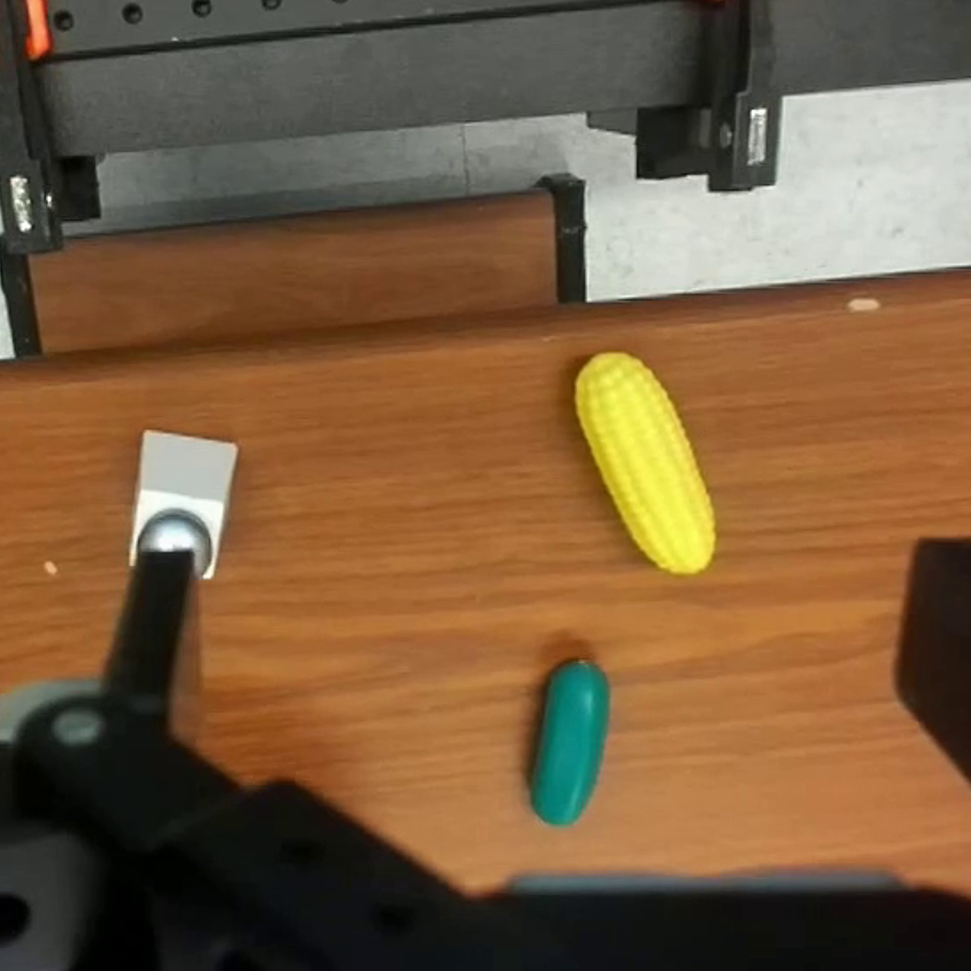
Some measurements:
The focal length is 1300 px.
In real life, the yellow corn cob is about 8.5 centimetres long.
To grasp the yellow corn cob, the gripper must open about 3.2 centimetres.
From the viewpoint of this photo, the yellow corn cob is 45.0 centimetres away.
